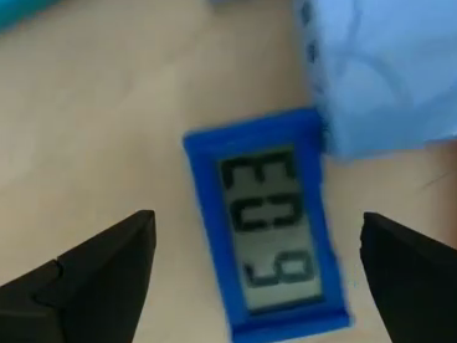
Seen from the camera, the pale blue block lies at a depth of 0.089 m.
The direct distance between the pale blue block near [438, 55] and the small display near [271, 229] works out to 0.058 m.
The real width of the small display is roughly 0.032 m.
